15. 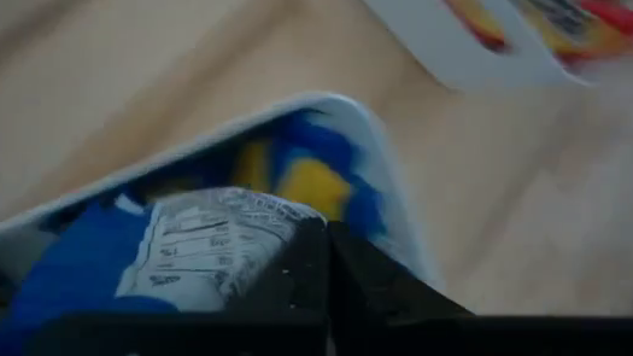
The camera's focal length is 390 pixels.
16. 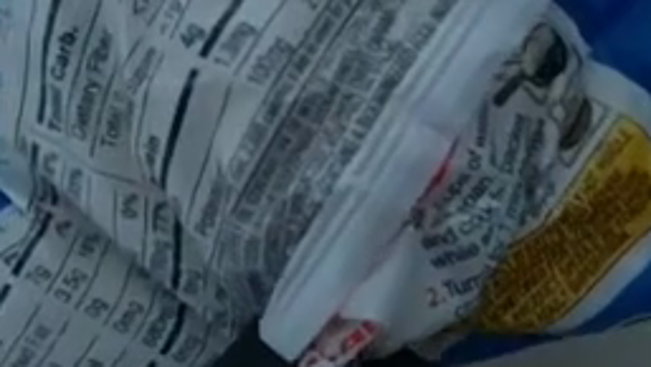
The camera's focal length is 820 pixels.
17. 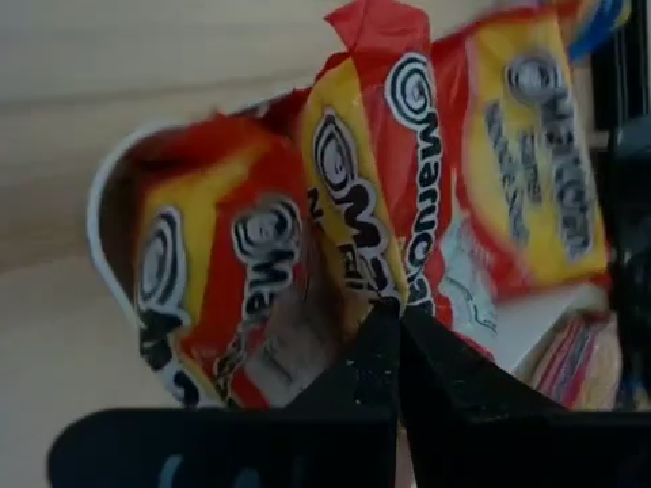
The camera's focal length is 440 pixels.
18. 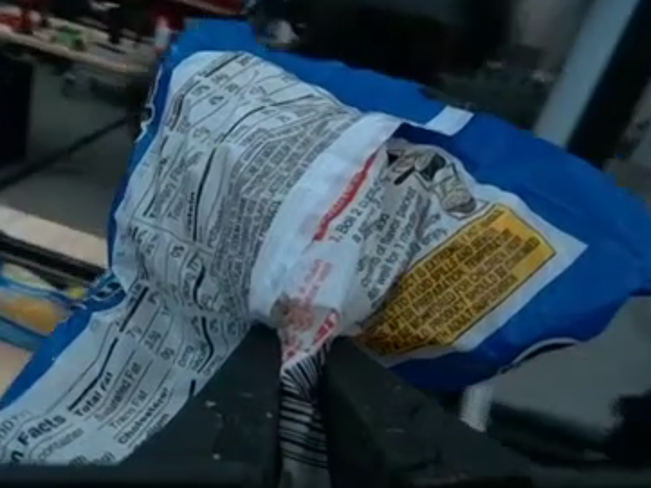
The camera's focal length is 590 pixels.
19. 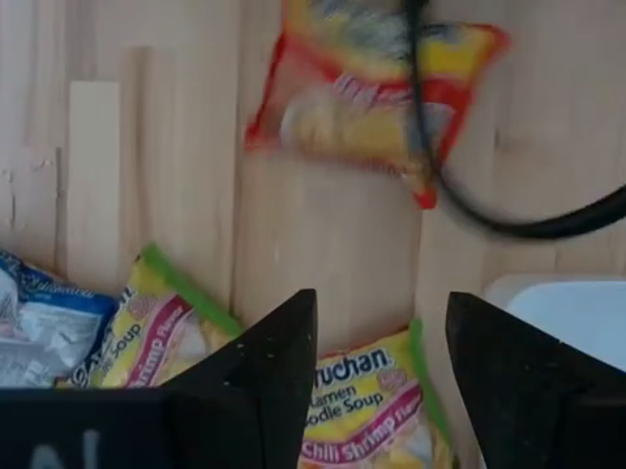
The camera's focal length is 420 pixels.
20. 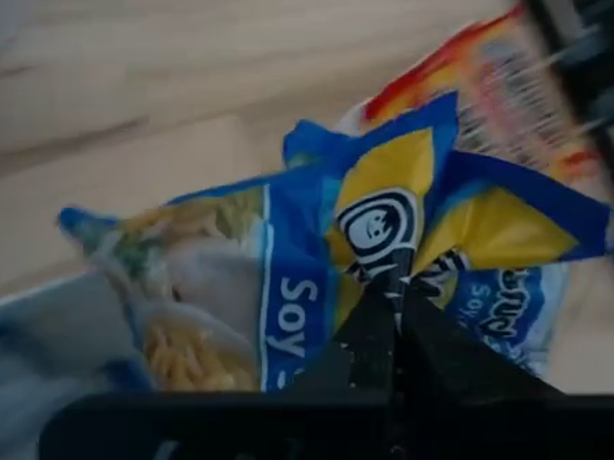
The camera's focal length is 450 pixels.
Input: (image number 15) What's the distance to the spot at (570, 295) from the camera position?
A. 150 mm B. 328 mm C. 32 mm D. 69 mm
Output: B
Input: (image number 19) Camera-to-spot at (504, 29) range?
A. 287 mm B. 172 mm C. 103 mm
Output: A
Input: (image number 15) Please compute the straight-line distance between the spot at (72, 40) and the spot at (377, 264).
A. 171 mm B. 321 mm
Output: A
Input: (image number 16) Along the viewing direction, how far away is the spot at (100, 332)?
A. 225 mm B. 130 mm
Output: B
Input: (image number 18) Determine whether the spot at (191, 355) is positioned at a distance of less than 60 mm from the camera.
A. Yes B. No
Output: B
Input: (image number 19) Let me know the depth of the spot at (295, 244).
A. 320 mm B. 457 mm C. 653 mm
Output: A
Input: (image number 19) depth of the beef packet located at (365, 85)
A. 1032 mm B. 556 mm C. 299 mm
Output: C
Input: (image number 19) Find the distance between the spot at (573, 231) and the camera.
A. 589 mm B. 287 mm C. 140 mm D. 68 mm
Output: B
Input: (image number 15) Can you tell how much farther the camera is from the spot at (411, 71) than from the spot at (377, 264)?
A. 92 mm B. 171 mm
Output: B
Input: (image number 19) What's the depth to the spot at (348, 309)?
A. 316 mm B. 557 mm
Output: A
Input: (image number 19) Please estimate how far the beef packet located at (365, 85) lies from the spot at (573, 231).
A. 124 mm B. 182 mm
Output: B
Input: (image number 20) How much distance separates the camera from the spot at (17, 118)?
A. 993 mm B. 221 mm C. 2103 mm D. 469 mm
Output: B
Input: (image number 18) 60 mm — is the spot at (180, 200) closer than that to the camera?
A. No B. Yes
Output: A
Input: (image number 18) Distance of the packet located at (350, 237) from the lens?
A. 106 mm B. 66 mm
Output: A
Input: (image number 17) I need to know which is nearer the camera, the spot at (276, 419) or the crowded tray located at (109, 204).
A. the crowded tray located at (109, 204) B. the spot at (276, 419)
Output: B
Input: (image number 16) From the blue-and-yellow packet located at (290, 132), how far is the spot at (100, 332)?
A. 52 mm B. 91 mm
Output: A
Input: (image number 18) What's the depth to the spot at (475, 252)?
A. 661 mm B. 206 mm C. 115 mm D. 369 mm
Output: C
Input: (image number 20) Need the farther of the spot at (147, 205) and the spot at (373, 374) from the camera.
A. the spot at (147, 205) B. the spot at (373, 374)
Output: A
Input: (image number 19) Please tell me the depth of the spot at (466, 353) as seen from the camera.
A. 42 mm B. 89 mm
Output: B
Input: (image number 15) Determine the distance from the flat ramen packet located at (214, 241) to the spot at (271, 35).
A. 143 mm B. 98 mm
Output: A
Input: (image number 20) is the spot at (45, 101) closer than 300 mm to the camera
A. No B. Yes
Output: B
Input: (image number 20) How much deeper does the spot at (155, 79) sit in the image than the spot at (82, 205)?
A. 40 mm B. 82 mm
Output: A
